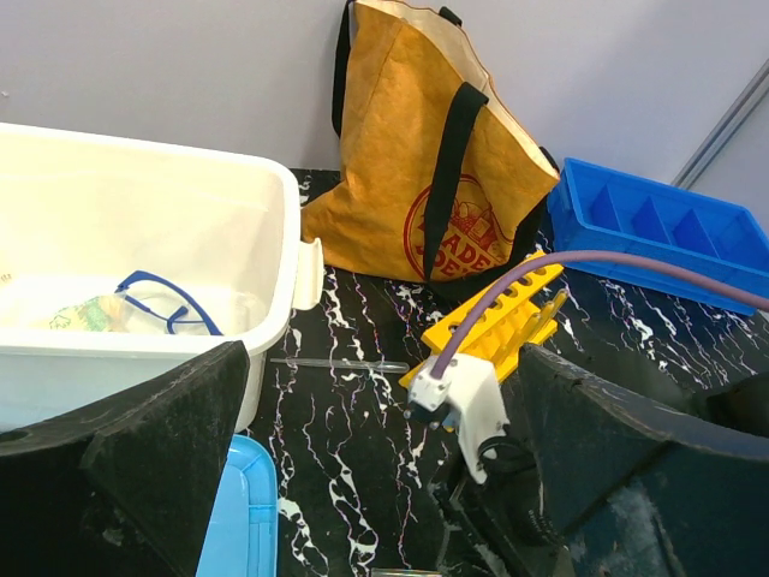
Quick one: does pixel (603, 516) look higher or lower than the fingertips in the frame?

lower

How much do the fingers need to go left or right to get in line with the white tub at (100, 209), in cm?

28.7 cm left

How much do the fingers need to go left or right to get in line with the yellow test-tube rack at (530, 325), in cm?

16.7 cm right

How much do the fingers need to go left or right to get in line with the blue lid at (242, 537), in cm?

11.8 cm left

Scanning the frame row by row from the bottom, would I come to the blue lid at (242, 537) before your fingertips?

yes

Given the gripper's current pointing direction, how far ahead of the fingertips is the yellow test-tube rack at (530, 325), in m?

about 0.241 m

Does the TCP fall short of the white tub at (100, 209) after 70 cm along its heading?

no

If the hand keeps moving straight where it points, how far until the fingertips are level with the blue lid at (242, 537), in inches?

about 0.5 in

